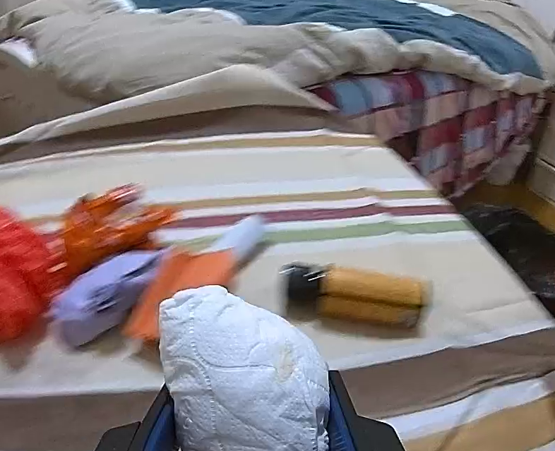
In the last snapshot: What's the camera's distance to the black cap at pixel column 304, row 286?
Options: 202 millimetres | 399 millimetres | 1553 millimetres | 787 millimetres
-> 202 millimetres
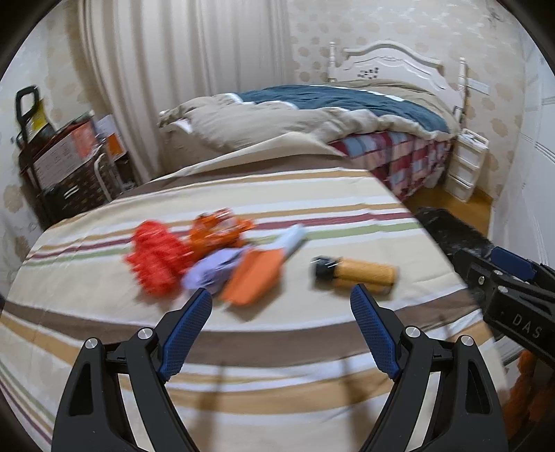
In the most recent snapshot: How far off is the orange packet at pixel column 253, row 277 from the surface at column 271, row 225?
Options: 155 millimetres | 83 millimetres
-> 83 millimetres
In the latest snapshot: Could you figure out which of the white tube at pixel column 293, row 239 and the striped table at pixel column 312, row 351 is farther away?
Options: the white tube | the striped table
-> the white tube
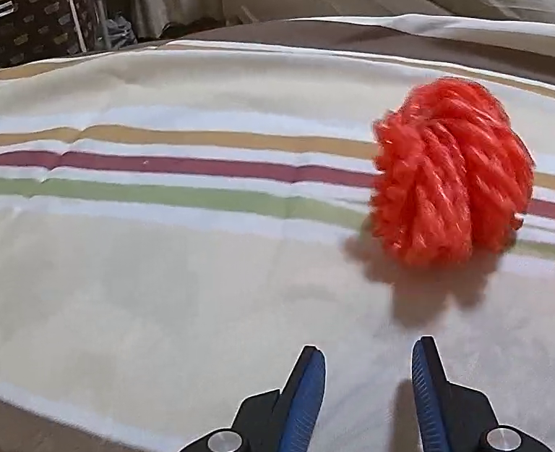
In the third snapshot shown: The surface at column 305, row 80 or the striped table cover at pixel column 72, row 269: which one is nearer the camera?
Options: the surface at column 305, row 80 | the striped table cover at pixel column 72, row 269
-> the striped table cover at pixel column 72, row 269
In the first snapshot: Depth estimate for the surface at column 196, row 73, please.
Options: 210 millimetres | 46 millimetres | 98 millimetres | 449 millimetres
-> 449 millimetres
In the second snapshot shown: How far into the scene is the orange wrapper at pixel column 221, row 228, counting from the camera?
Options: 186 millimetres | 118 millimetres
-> 186 millimetres
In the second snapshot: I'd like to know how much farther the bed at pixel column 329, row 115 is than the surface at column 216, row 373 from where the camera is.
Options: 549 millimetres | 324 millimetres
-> 324 millimetres
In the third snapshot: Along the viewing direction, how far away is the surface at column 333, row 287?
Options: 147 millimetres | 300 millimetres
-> 147 millimetres
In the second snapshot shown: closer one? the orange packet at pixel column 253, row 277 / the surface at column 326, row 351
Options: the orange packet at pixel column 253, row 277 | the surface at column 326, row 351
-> the surface at column 326, row 351
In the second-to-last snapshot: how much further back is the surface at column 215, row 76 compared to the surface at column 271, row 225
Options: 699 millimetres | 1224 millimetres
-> 1224 millimetres
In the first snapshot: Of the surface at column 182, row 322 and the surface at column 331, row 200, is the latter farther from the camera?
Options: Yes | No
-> Yes
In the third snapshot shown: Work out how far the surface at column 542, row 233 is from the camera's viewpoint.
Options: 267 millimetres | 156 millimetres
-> 156 millimetres
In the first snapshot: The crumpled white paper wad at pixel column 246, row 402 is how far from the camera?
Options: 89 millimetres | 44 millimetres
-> 89 millimetres
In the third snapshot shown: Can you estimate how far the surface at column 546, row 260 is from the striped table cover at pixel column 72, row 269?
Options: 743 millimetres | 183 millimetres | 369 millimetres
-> 183 millimetres
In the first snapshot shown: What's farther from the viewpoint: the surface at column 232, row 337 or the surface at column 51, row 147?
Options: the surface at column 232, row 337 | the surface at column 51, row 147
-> the surface at column 51, row 147
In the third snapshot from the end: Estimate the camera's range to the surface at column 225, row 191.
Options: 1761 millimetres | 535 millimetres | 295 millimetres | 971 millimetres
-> 295 millimetres
